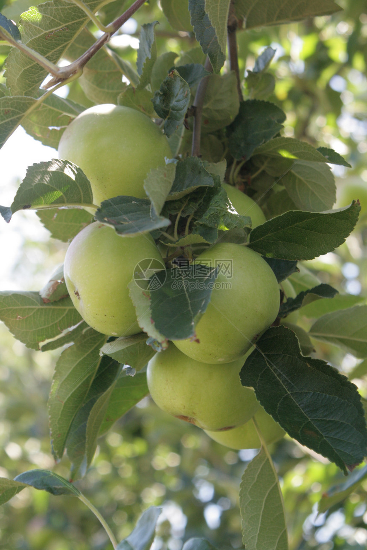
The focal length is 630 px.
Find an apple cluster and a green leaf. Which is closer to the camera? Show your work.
Apple cluster: pixel (114, 267), depth ≈ 34.8 cm
Green leaf: pixel (72, 385), depth ≈ 43.0 cm
Comparison: 34.8 < 43.0
Closer: apple cluster
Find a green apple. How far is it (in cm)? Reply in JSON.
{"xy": [233, 305], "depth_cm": 34.3}
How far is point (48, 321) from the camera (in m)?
0.426
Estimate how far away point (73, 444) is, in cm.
44.1
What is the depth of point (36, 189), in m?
0.346
